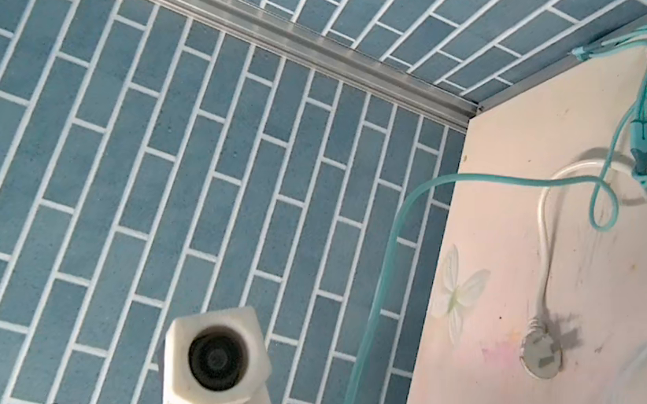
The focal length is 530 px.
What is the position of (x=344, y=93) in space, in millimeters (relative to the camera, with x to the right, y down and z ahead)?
(31, -135, 705)

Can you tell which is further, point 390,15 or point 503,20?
point 390,15

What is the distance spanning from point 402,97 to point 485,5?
0.207 m

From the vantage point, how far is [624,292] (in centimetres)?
36.0

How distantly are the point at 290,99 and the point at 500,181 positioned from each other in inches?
11.32

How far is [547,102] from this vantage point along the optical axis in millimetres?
519

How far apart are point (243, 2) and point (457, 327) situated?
438 mm

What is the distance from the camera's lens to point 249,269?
657 mm

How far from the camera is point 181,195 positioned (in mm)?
645

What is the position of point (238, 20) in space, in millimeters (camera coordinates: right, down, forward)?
(-102, -211, 659)

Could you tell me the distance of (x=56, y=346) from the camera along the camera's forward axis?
1.973 feet

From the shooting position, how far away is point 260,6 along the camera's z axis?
65.3 cm

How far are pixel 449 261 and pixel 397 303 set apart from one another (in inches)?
4.37

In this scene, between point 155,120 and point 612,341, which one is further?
point 155,120

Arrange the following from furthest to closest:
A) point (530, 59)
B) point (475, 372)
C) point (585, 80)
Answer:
point (530, 59) → point (475, 372) → point (585, 80)

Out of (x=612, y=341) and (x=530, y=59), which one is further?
(x=530, y=59)

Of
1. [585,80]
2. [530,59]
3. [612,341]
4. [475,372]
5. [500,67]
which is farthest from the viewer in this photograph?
[500,67]

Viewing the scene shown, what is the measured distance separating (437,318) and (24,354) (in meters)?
0.449

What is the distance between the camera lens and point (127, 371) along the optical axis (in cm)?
61.6

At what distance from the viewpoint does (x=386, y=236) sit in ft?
2.303

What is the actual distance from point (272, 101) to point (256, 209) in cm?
13.2

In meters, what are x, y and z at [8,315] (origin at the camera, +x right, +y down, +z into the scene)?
(-0.333, 0.112, 0.593)

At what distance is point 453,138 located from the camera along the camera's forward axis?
2.415 feet
